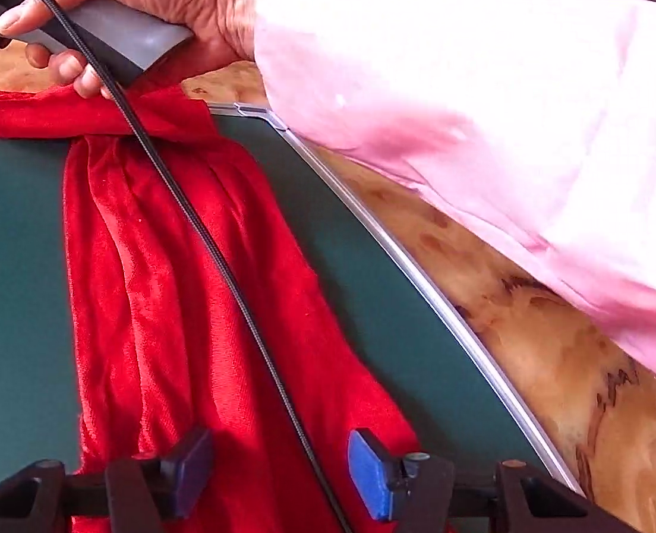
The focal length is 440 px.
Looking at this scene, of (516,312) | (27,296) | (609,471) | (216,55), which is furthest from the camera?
(516,312)

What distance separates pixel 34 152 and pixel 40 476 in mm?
247

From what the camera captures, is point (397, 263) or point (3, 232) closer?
point (3, 232)

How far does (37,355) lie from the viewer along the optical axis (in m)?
0.151

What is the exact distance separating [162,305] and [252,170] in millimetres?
144

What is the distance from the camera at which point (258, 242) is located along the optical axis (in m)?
0.250

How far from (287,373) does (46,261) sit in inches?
5.16

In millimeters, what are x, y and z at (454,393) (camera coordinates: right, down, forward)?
(76, 73, 246)

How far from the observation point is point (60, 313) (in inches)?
6.71

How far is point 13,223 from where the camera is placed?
193 millimetres

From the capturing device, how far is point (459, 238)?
0.438 meters

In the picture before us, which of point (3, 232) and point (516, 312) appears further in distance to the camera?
point (516, 312)

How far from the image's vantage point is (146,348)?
6.49 inches

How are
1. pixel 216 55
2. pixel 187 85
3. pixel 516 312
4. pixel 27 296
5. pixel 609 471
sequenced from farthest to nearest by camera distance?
pixel 187 85 > pixel 516 312 > pixel 609 471 > pixel 216 55 > pixel 27 296

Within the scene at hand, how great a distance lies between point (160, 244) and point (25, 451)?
12.0 centimetres

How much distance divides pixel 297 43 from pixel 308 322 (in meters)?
0.133

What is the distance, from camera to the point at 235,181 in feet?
0.919

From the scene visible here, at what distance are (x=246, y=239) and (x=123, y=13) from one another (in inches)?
5.45

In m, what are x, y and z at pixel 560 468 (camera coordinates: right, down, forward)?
(0.153, 0.123, 0.236)

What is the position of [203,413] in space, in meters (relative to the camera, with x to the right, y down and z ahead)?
(-0.048, 0.057, 0.161)

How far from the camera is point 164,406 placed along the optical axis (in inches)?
5.97

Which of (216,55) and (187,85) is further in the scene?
(187,85)

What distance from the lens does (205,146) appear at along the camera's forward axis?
303mm
